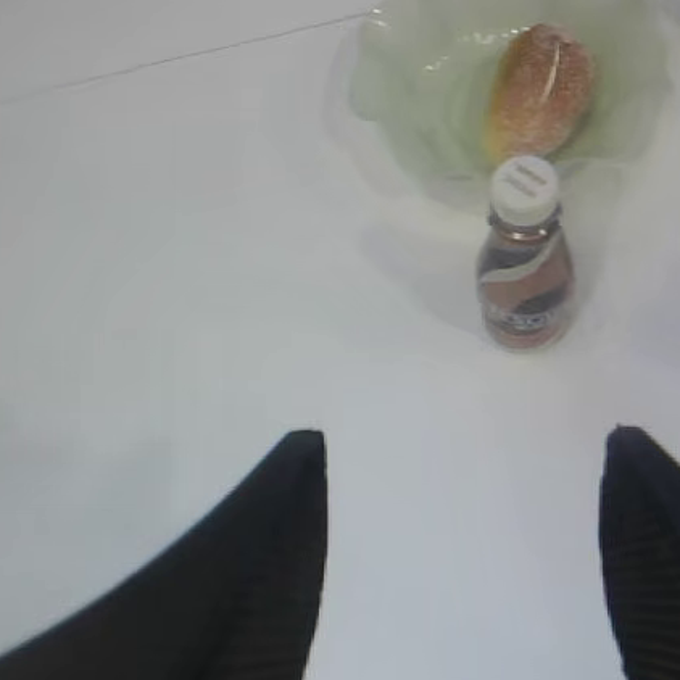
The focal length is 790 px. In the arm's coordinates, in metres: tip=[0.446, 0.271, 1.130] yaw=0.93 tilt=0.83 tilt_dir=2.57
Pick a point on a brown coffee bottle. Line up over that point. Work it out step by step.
Brown coffee bottle: at (529, 258)
Where the gripper would land: (503, 622)
Error right in the picture ≈ 0.019 m
Error up in the picture ≈ 0.163 m
Picture right, in the arm's axes = (cos(yaw), sin(yaw)) = (cos(0.93), sin(0.93)) = (0.598, 0.802)
Picture up, in the arm's axes = (-sin(yaw), cos(yaw)) = (-0.802, 0.598)
Move = error right × picture right + error up × picture up = 0.019 × (0.598, 0.802) + 0.163 × (-0.802, 0.598) = (-0.119, 0.113) m
Target = tip + move = (0.446, 0.271) + (-0.119, 0.113) = (0.327, 0.384) m
Distance to move = √((-0.119)² + 0.113²) = 0.164 m
Lined up before the move (within 0.02 m)? 0.164 ≥ 0.02, so no
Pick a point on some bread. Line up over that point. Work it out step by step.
Bread: at (539, 84)
Where the gripper would land: (503, 622)
Error right in the picture ≈ 0.032 m
Error up in the picture ≈ 0.322 m
Picture right, in the arm's axes = (cos(yaw), sin(yaw)) = (cos(0.93), sin(0.93)) = (0.598, 0.802)
Picture up, in the arm's axes = (-sin(yaw), cos(yaw)) = (-0.802, 0.598)
Move = error right × picture right + error up × picture up = 0.032 × (0.598, 0.802) + 0.322 × (-0.802, 0.598) = (-0.239, 0.218) m
Target = tip + move = (0.446, 0.271) + (-0.239, 0.218) = (0.207, 0.489) m
Distance to move = √((-0.239)² + 0.218²) = 0.323 m
Lined up before the move (within 0.02 m)? 0.323 ≥ 0.02, so no
